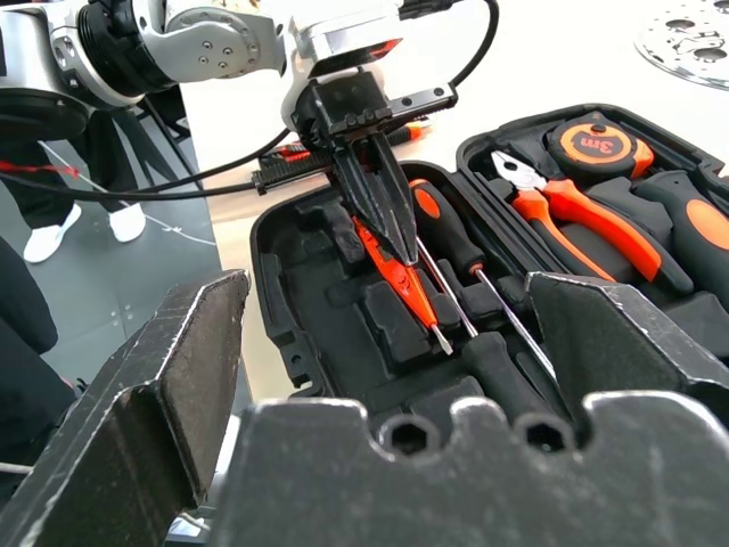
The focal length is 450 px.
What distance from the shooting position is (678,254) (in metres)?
0.246

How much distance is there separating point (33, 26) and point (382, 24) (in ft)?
0.736

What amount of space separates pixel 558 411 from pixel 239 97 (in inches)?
16.98

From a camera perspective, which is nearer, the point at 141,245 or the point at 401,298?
the point at 401,298

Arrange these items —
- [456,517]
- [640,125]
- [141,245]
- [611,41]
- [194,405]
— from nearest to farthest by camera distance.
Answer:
[456,517], [194,405], [640,125], [611,41], [141,245]

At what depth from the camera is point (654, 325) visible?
6.6 centimetres

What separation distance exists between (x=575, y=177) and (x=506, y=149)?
0.054m

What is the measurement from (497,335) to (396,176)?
0.323ft

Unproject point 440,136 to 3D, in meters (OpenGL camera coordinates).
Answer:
(0.068, 0.115, -0.385)

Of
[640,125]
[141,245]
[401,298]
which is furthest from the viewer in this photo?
[141,245]

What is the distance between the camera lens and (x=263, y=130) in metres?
0.427

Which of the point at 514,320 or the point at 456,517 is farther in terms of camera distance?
the point at 514,320

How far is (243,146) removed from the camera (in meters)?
0.413

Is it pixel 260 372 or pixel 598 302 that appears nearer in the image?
pixel 598 302

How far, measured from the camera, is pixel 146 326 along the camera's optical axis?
68mm

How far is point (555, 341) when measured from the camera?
0.306ft

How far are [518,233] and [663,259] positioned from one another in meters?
0.074

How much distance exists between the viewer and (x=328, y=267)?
11.48 inches

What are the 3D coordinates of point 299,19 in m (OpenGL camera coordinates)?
(-0.027, 0.108, -0.194)

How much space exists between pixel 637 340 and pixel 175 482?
7.1 cm

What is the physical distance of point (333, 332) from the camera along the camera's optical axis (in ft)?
0.849

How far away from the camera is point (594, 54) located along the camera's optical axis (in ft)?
1.474

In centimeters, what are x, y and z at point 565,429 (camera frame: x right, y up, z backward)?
(2.3, -1.8, -5.1)
